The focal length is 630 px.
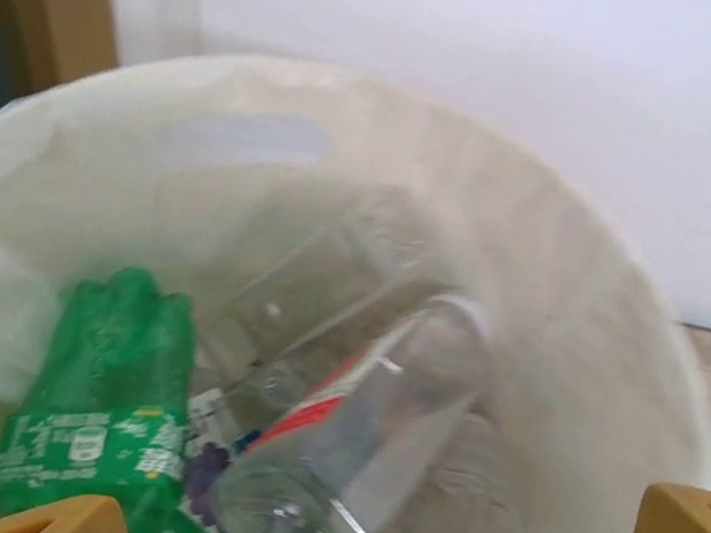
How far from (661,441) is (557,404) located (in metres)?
0.054

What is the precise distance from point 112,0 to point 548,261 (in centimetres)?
38.0

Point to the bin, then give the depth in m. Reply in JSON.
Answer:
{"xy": [621, 308], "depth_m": 0.233}

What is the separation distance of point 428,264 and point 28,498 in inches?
7.15

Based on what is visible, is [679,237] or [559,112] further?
[679,237]

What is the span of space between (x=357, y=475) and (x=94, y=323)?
0.135m

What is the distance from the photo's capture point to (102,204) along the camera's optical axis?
256 millimetres

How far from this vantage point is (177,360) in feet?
0.911

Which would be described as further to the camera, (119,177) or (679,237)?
(679,237)

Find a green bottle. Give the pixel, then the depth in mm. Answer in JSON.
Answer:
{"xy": [102, 423], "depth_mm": 241}

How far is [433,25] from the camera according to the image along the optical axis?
44.4cm

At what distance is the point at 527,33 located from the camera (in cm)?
43.8

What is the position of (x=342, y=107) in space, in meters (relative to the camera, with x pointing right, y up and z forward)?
(-0.006, 0.069, 0.278)

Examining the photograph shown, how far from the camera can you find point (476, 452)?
25.5 centimetres

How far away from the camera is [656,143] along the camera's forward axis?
49.0 cm

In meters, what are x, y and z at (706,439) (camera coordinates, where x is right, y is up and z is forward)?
(0.115, -0.057, 0.200)

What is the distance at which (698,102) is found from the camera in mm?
458

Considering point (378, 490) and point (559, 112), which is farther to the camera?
point (559, 112)

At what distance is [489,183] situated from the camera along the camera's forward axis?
0.902 feet
